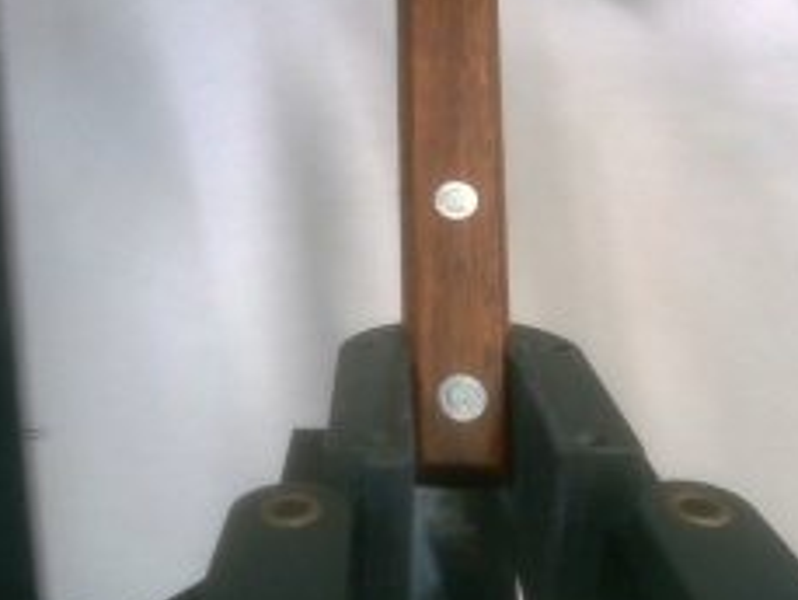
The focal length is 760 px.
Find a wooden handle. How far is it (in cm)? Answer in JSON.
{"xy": [454, 294], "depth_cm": 8.9}
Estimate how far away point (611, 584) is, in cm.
7.3
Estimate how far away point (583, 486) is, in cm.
7.1
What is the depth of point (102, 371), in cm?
16.1
